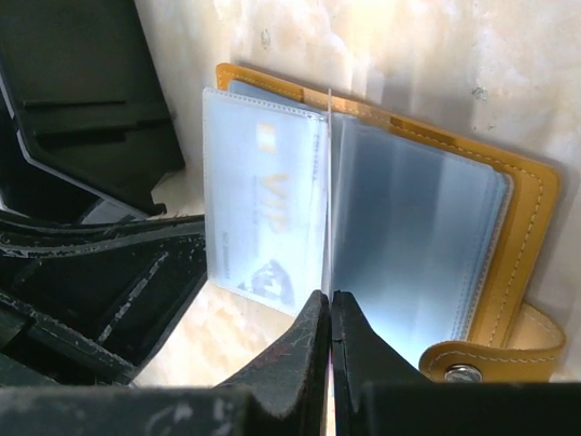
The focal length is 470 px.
<question>Please estimate how far point (13, 98) lies from point (240, 262). (in centimeters) A rough figure will do. Leave out the unit.</question>
<answer>13</answer>
<question>Range to point (213, 135)? (in centimeters) A rough figure will do. Leave out the unit.</question>
<answer>20</answer>
<question>Give me the depth of point (108, 124). (in centimeters) A rough figure will do. Leave out the unit.</question>
<answer>26</answer>
<question>Is the gap between the camera and point (13, 98) smaller than 53 cm? Answer yes or no.</question>
<answer>Yes</answer>
<question>Measure how far point (108, 124) and point (213, 135) are from each other. (in centimeters) A rough figure will do. Leave out the unit.</question>
<answer>8</answer>
